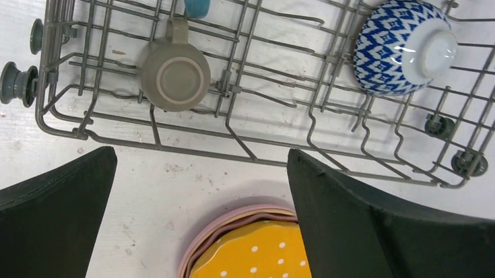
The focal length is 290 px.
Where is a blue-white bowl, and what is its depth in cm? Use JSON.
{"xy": [407, 44], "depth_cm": 29.5}
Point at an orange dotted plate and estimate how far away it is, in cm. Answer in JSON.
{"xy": [258, 251], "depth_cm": 34.6}
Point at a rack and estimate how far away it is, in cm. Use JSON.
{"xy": [413, 138], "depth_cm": 42.0}
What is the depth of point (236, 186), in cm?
36.8
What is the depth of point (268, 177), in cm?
37.6
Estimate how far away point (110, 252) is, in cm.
35.3
